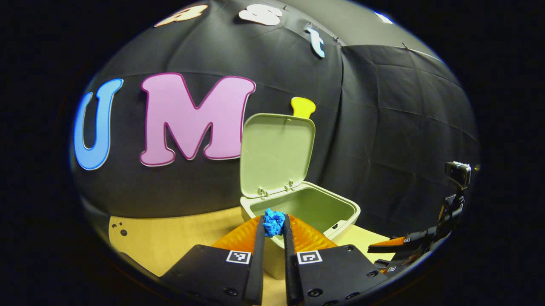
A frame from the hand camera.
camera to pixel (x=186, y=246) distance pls 12.2 inches
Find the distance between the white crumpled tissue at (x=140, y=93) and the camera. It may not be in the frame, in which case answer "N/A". N/A
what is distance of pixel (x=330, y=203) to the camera 11.0 inches
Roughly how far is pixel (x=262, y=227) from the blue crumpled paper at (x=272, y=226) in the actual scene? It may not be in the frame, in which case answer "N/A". 0.4 inches
